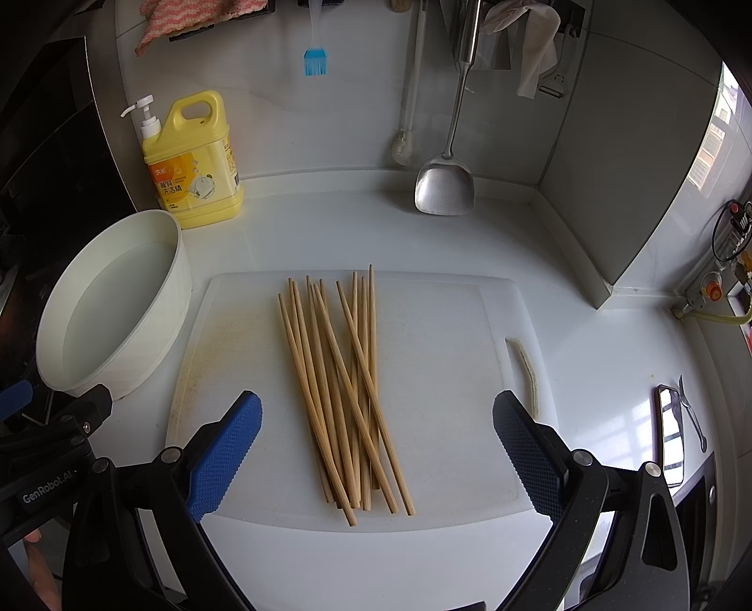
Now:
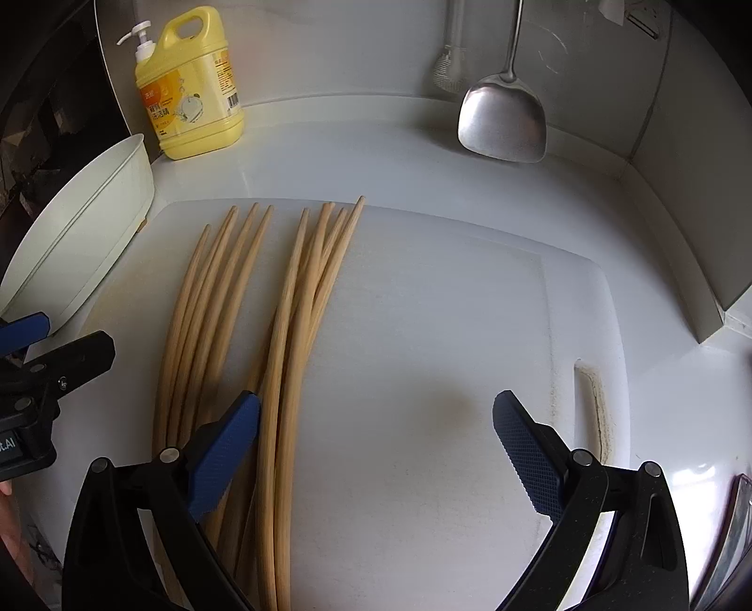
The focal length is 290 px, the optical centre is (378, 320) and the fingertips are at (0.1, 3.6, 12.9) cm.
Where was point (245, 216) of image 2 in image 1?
[305, 287]
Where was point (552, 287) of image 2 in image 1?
[487, 302]
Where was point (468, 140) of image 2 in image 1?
[422, 205]
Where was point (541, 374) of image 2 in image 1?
[489, 348]
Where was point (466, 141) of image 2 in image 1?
[420, 206]
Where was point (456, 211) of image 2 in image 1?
[423, 263]
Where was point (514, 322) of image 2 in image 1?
[470, 325]
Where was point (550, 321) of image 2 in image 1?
[488, 320]
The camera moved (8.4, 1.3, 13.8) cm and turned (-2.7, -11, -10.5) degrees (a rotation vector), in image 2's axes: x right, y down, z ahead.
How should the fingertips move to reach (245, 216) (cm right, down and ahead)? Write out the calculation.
Same point in image 1: (305, 287)
Lens distortion: too large to triangulate
Depth by eye ≈ 19.3 cm
Right of the camera ≈ -10.0 cm
Down from the camera ≈ -7.9 cm
Offset = (right, down, depth) - fingertips = (-10.0, -7.9, 19.3) - (0.1, 3.6, 12.9) = (-10.1, -11.5, 6.4) cm
Is that point where the fingertips would close? no
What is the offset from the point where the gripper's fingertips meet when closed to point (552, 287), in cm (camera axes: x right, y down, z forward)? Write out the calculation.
Same point in image 1: (487, 302)
Lens distortion: too large to triangulate
Depth by eye ≈ 15.7 cm
Right of the camera ≈ 10.9 cm
Down from the camera ≈ -2.1 cm
Offset = (right, down, depth) - fingertips = (10.9, -2.1, 15.7) - (0.1, 3.6, 12.9) = (10.8, -5.7, 2.8) cm
Is that point where the fingertips would close? no
